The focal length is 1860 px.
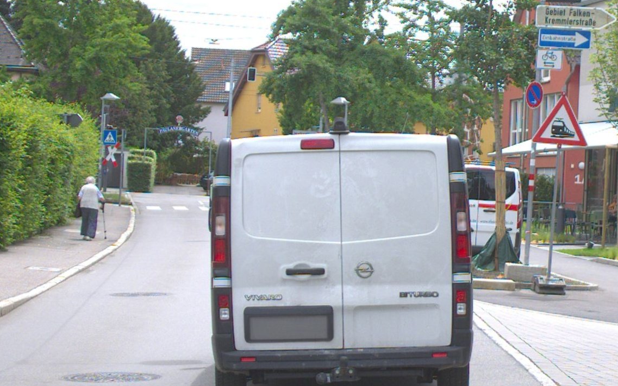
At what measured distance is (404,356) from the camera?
12.5 m

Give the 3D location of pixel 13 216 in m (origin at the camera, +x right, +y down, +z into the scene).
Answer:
(-5.28, 0.43, 33.49)

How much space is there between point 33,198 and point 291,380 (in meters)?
23.0

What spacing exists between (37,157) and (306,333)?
2270cm

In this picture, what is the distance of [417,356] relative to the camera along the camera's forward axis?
1247 cm

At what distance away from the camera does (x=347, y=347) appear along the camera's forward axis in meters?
12.5

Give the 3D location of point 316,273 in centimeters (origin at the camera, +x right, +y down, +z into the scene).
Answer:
(5, 53, 1248)

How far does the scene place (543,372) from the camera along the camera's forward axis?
52.7ft

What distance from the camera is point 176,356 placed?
17.8m

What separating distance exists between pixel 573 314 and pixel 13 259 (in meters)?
11.4

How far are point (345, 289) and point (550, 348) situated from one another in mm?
6658

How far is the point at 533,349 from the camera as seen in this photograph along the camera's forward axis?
18.3 m

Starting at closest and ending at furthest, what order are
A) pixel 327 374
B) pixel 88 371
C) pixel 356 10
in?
pixel 327 374 → pixel 88 371 → pixel 356 10

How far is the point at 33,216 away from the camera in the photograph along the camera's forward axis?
34848 mm

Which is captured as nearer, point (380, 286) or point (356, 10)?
point (380, 286)

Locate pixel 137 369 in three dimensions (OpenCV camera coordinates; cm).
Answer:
(-154, 158, 1679)

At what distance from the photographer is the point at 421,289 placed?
1252 cm

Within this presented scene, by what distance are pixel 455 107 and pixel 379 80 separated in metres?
8.81

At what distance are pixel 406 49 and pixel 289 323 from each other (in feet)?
211

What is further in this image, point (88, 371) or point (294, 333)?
point (88, 371)

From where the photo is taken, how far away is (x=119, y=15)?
77504 millimetres

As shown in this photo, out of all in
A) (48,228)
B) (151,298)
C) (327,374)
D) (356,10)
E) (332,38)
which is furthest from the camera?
(356,10)

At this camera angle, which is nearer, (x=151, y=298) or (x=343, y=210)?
(x=343, y=210)
